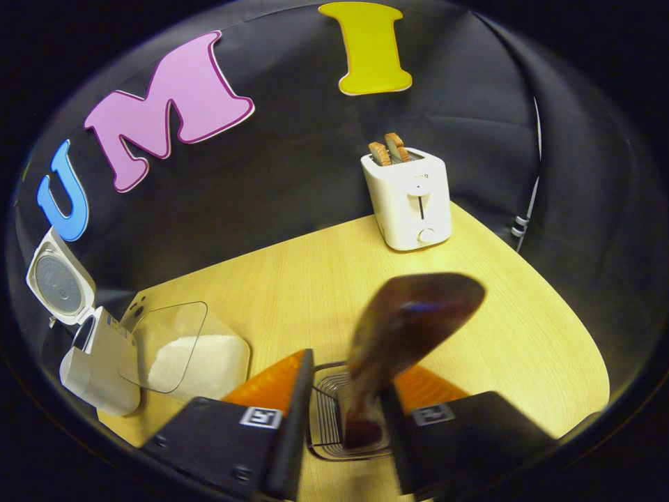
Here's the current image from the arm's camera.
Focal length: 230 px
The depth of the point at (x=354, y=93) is 0.33 meters.
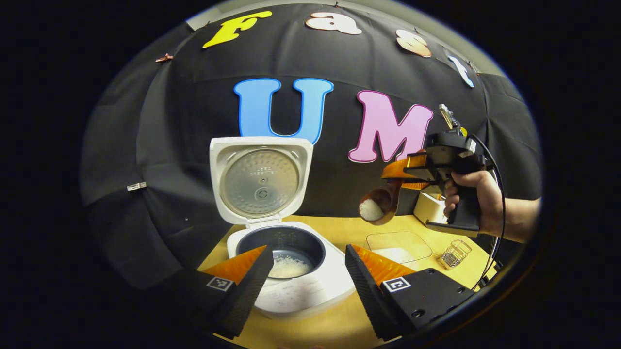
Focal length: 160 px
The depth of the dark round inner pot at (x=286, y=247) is 0.43 meters.
